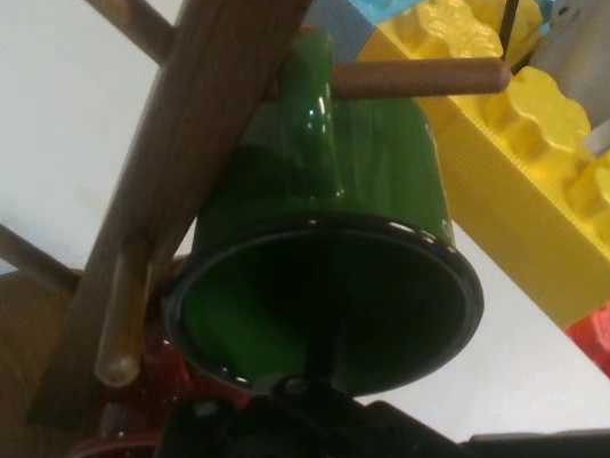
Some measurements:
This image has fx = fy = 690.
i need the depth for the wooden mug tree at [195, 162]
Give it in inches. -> About 7.0 inches.
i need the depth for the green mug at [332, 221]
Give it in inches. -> About 6.5 inches.
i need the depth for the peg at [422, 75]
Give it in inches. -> About 6.6 inches.
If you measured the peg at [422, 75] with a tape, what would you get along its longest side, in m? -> Maybe 0.043 metres.
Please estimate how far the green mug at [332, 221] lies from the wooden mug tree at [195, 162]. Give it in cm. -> Somewhere around 4.1 centimetres.
